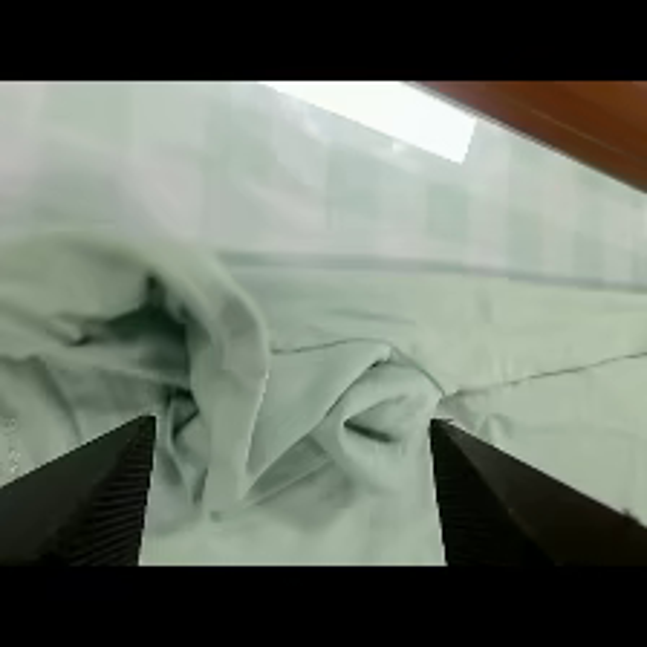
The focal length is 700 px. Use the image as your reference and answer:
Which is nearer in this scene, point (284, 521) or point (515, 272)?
point (284, 521)

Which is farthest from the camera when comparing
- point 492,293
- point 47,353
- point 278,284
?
point 492,293

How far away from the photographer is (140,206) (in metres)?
0.31

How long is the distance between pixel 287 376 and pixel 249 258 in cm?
6.1

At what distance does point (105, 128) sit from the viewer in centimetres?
30.5

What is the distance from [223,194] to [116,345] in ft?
0.30

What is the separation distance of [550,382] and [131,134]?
314mm

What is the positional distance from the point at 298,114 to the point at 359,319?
4.44 inches

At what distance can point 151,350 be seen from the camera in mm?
305

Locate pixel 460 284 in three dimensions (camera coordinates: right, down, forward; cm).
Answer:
(9.7, -3.1, 42.3)

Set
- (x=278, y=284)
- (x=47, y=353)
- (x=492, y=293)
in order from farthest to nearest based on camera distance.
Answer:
(x=492, y=293)
(x=278, y=284)
(x=47, y=353)

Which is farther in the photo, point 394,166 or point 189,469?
point 394,166

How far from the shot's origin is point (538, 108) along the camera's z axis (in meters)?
0.47

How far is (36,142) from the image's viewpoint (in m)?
0.29

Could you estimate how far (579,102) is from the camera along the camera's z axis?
19.64 inches

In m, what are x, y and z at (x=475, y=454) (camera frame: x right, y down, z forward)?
(0.026, 0.018, 0.104)

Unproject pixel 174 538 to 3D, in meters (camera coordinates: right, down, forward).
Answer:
(-0.058, 0.093, 0.316)

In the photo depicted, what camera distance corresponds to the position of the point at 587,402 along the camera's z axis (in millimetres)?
487

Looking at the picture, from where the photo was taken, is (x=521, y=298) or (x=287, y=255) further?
(x=521, y=298)

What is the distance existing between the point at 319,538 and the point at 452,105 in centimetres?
27.0

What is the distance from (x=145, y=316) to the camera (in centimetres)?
30.3

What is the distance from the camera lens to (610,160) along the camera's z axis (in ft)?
1.70

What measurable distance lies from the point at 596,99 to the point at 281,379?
1.128 ft
